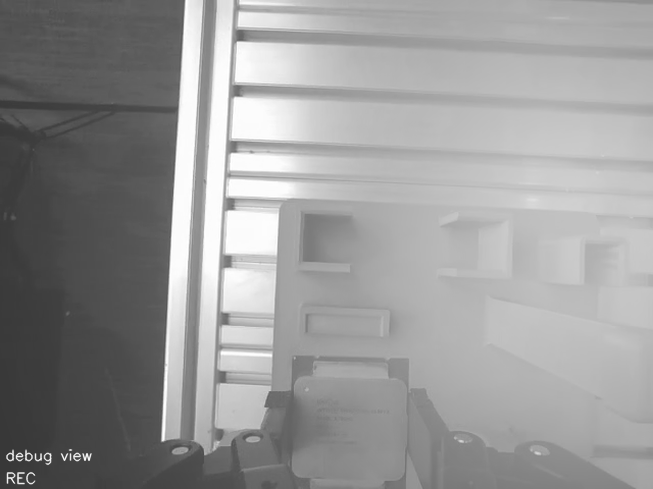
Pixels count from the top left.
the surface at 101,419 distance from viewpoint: 110.8 centimeters.
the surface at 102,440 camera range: 110.6 centimeters.
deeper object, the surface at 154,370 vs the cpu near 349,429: The surface at 154,370.
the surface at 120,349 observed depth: 111.5 centimeters.
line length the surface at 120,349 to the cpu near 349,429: 114.3 centimeters.
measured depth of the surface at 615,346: 14.1 centimeters.
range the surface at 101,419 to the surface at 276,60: 117.6 centimeters.
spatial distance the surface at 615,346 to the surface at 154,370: 116.8 centimeters.
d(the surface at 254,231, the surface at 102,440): 113.7 centimeters.
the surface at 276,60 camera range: 28.4 centimeters.
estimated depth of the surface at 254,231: 28.1 centimeters.
